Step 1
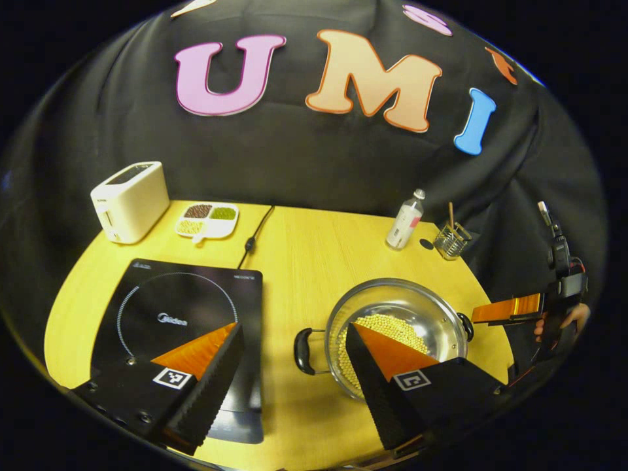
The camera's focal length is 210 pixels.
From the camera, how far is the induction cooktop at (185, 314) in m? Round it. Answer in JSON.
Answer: {"answer_m": 0.24}
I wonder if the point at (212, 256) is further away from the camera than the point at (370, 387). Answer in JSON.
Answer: {"answer": true}
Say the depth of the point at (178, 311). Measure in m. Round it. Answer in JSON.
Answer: {"answer_m": 0.24}
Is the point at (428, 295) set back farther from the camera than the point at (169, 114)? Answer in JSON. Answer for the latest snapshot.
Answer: {"answer": false}
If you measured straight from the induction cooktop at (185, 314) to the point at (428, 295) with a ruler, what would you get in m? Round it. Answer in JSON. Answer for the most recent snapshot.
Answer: {"answer_m": 0.40}
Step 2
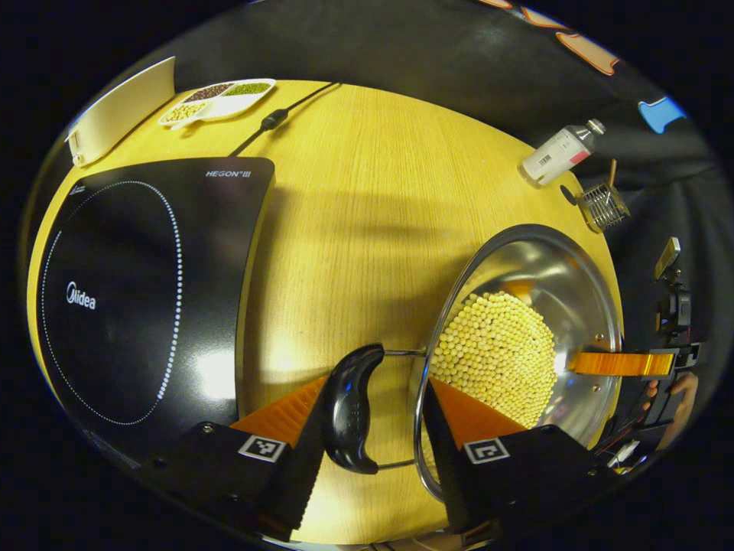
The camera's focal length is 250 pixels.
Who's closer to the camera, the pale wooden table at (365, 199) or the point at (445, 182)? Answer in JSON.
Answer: {"answer": "pale wooden table at (365, 199)"}
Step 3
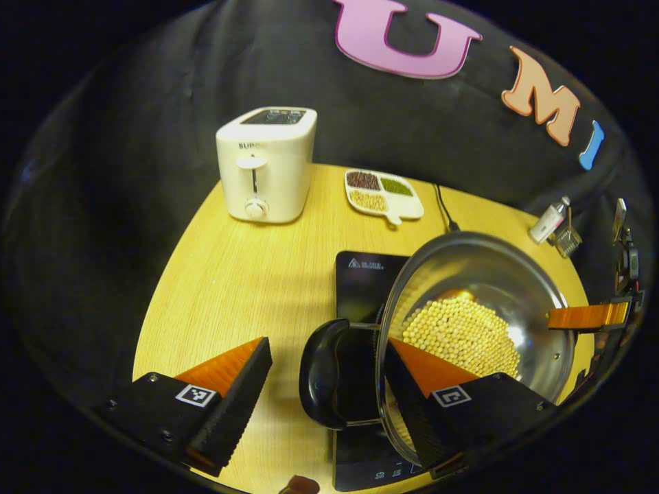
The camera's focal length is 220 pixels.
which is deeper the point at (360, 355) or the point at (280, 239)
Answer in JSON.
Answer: {"answer": "point at (280, 239)"}
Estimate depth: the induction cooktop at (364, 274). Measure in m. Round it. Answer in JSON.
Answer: {"answer_m": 0.24}
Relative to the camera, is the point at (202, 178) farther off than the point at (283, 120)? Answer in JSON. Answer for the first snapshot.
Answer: {"answer": true}
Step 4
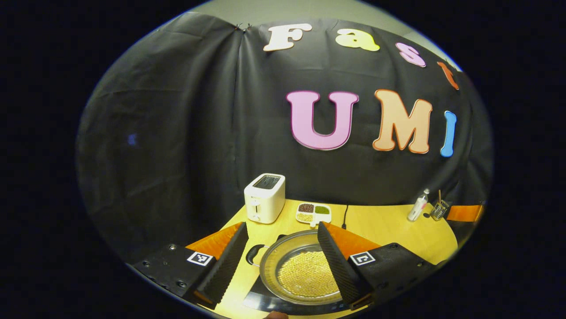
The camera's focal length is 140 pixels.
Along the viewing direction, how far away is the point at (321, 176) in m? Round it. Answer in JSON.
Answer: {"answer_m": 0.66}
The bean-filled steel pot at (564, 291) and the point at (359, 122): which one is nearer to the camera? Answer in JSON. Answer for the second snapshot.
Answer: {"answer": "bean-filled steel pot at (564, 291)"}
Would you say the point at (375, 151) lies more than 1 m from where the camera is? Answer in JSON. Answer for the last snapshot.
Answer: {"answer": false}
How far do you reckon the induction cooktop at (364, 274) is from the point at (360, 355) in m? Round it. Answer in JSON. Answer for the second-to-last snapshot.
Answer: {"answer_m": 0.10}
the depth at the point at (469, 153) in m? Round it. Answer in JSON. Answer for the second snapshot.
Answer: {"answer_m": 0.29}
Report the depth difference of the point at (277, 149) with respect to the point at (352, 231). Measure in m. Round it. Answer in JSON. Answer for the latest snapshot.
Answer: {"answer_m": 0.24}
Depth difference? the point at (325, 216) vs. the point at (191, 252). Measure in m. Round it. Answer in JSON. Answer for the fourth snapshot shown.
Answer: {"answer_m": 0.50}
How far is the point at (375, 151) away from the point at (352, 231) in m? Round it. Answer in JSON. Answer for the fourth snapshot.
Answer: {"answer_m": 0.40}
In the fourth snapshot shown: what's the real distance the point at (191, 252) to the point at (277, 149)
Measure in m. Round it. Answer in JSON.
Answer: {"answer_m": 0.65}
